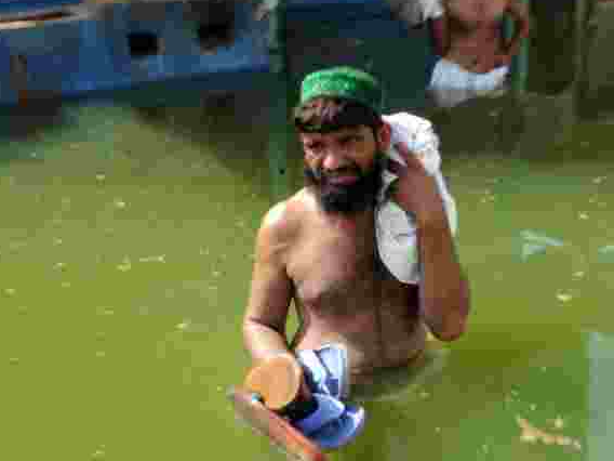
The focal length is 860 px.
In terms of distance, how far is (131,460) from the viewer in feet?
8.45

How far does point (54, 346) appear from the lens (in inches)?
126

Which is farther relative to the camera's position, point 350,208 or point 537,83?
point 537,83

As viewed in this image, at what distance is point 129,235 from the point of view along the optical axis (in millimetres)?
4161

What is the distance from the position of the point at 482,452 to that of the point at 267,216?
0.93 metres

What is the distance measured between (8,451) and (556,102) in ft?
16.8

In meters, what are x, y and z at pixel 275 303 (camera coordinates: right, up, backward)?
(-0.09, -0.21, -2.56)

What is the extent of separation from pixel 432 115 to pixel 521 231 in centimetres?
223

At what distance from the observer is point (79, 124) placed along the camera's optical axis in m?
5.95

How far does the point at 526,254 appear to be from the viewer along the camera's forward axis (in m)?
3.81

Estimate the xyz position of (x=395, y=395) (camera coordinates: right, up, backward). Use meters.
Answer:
(0.27, -0.51, -2.73)

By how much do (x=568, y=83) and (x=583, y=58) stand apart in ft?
3.89

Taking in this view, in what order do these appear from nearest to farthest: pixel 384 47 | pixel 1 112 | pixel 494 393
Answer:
1. pixel 494 393
2. pixel 1 112
3. pixel 384 47

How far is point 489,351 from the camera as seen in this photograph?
3060 millimetres

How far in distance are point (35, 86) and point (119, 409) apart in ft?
14.0

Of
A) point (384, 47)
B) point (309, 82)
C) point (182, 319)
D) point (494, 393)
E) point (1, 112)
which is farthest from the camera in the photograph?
point (384, 47)

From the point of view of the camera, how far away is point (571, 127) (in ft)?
19.1

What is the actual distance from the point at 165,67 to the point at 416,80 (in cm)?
216

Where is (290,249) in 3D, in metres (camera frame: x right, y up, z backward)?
(-0.05, -0.05, -2.48)

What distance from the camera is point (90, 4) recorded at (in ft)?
22.2

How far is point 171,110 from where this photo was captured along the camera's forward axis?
6.29 metres

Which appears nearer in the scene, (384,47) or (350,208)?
(350,208)

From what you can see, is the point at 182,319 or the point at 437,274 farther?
the point at 182,319
